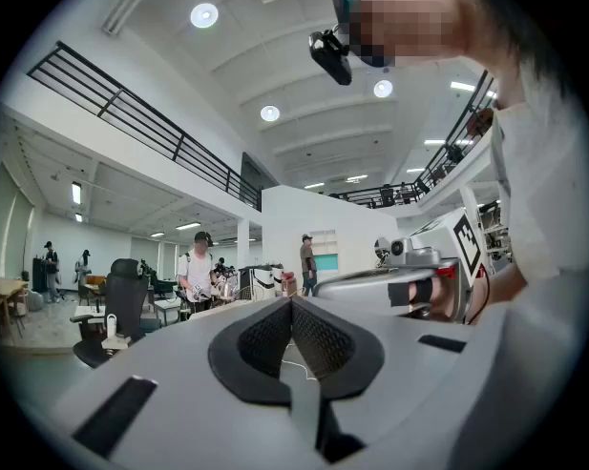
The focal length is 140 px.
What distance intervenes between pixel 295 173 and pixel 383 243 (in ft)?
17.652

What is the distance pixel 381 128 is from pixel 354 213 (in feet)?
13.330

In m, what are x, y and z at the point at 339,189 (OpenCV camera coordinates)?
(2.680, -2.726, 8.145)

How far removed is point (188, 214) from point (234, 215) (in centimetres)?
157.0

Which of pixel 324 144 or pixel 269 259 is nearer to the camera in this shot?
pixel 269 259

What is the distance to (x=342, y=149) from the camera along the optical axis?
5540 mm

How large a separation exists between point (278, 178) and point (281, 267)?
4402 millimetres

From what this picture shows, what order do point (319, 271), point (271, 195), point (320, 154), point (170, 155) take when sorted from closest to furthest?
point (170, 155)
point (319, 271)
point (271, 195)
point (320, 154)

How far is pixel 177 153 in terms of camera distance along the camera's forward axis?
6.627 ft

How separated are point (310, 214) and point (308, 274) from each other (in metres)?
1.845

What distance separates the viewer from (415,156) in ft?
16.773

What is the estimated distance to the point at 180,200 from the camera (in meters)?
2.673

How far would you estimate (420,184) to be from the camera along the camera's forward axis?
460.9 cm

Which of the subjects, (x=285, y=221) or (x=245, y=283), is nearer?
(x=245, y=283)

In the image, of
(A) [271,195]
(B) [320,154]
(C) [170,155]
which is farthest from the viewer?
(B) [320,154]

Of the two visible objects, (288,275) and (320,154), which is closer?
(288,275)

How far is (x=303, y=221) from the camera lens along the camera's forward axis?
4191mm

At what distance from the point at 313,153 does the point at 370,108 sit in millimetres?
2938

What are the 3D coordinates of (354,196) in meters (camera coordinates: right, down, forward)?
(2.644, -1.670, 5.943)

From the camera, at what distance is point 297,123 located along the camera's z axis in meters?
4.373

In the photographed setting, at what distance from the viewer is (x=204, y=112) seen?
2.524 meters

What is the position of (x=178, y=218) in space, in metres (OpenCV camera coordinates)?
(-3.646, -0.499, 3.795)

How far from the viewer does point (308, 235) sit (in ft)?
13.374
